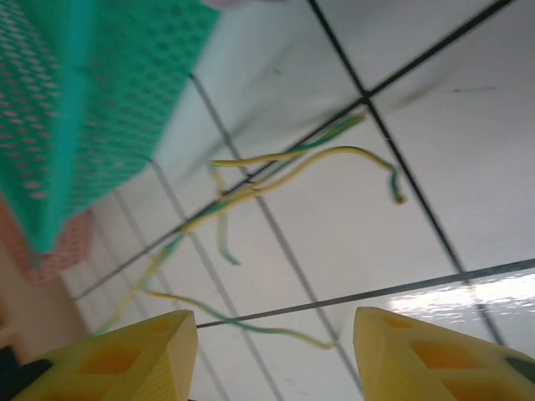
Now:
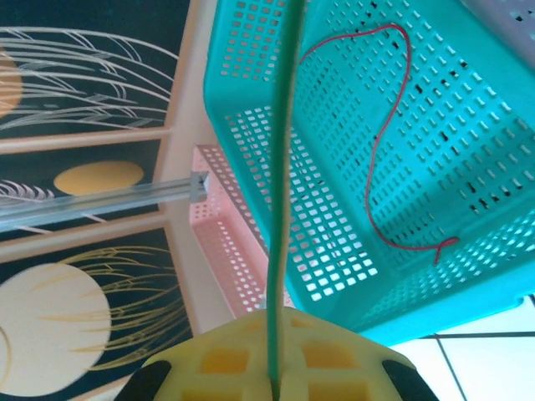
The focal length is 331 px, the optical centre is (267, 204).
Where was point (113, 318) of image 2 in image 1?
out of view
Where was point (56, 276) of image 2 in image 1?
out of view
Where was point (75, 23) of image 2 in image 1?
out of view
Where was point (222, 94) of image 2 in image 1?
out of view
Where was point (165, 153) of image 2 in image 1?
out of view
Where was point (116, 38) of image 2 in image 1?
out of view
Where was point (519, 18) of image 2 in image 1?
out of view
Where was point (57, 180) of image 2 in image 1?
out of view
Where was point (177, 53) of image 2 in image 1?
out of view
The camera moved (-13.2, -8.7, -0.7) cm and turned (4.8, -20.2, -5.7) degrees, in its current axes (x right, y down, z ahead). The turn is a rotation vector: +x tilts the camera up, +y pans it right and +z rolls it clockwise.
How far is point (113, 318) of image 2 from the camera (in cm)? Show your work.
Same point in image 1: out of view, so can't triangulate
Depth ~ 73.3 cm
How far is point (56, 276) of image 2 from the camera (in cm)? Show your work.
Same point in image 1: out of view, so can't triangulate
Depth ~ 72.0 cm
